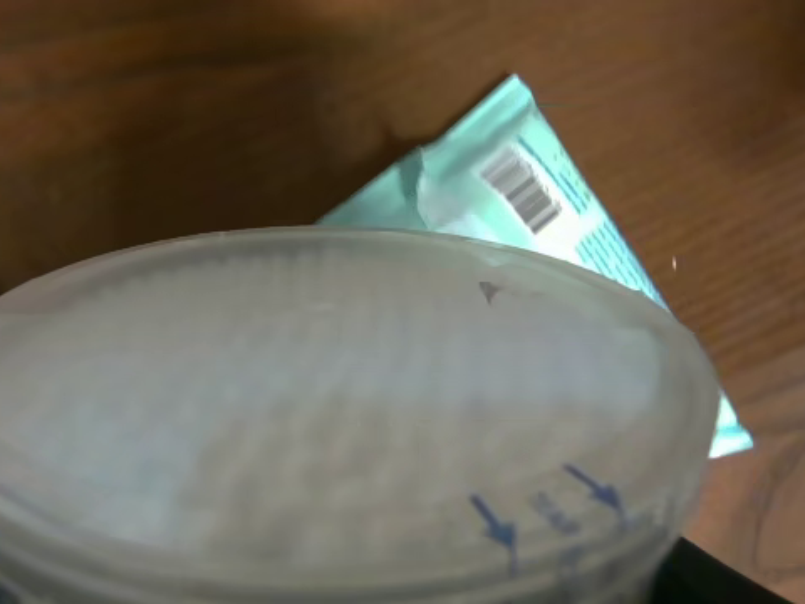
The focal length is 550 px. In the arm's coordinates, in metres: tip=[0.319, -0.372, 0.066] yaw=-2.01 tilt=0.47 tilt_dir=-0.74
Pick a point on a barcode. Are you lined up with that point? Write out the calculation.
Barcode: pixel (512, 177)
Where the gripper would land: (288, 411)
Offset right in the picture ≈ 0.060 m
Offset up in the picture ≈ 0.069 m
Picture right, in the arm's axes = (cos(yaw), sin(yaw)) = (cos(-2.01), sin(-2.01)) = (-0.425, -0.905)
Picture up, in the arm's axes = (-sin(yaw), cos(yaw)) = (0.905, -0.425)
Move = offset right × picture right + offset up × picture up = 0.060 × (-0.425, -0.905) + 0.069 × (0.905, -0.425) = (0.037, -0.084) m
Target = tip + move = (0.319, -0.372) + (0.037, -0.084) = (0.356, -0.456) m
Length of the move = √(0.037² + (-0.084)²) = 0.092 m
Lined up (within 0.02 m)? 0.092 ≥ 0.02, so no
